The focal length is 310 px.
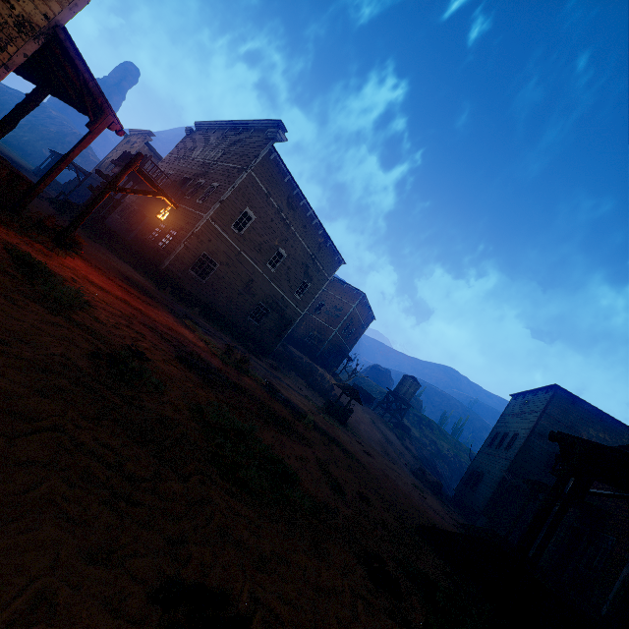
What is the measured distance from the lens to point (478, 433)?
76312 millimetres

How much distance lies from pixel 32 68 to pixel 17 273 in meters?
9.39

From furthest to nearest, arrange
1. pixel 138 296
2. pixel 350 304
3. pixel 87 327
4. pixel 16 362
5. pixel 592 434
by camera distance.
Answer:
1. pixel 350 304
2. pixel 592 434
3. pixel 138 296
4. pixel 87 327
5. pixel 16 362

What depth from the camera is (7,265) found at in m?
4.87

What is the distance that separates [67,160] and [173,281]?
37.2ft

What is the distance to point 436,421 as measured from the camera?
256ft

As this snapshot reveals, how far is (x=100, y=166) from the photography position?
4266 centimetres

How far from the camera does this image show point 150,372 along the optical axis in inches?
185

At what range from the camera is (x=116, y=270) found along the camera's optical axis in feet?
40.7

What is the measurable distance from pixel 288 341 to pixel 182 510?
39011 mm

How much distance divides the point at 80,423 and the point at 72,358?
4.13 feet

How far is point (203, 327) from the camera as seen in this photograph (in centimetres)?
1573

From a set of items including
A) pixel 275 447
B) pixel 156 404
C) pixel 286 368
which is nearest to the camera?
pixel 156 404

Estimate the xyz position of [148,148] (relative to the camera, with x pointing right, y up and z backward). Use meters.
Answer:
(-20.65, 20.65, -39.22)

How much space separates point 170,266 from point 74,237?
30.6ft

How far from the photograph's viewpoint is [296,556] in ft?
10.3

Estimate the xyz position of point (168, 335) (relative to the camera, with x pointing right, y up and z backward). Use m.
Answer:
(-3.90, -0.56, -8.40)

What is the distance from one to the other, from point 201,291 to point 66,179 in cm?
7057

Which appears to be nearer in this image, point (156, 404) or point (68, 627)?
point (68, 627)

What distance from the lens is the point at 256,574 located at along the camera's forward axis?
8.36 ft

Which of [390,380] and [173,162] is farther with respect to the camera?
[390,380]

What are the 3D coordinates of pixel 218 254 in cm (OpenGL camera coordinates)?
(-617, 389, -2025)

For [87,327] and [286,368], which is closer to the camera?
[87,327]
